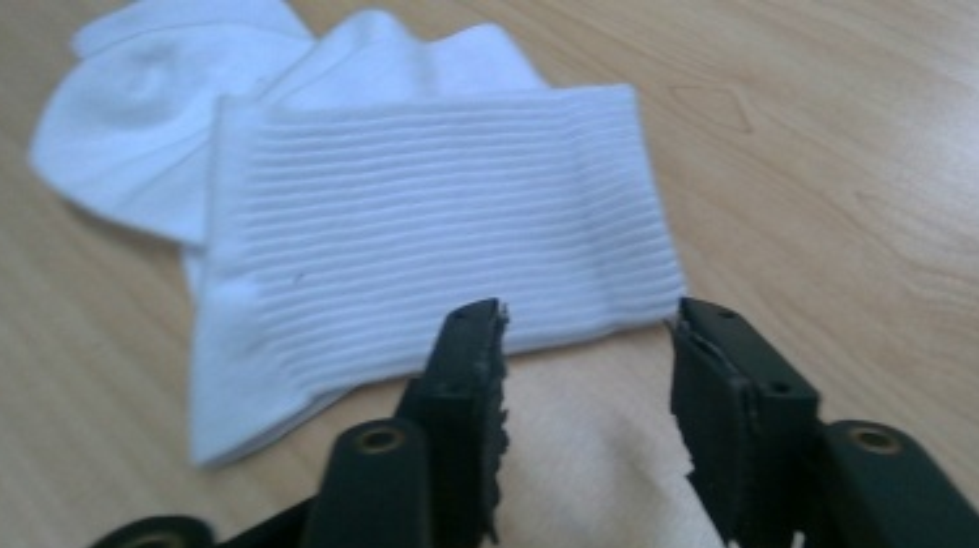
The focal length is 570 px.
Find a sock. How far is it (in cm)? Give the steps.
Pixel: (408, 210)
Edge pixels: (203, 283), (678, 264)
Size in pixels = sqrt((678 - 203)**2 + (283 - 264)**2) = 475 px
Actual size ~ 12.7 cm
Distance = focal length * actual size / size in pixels = 570 * 12.7 / 475 = 15.2 cm
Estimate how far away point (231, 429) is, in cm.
13.6
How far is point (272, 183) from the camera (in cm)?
15.3
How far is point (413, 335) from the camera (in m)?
0.144
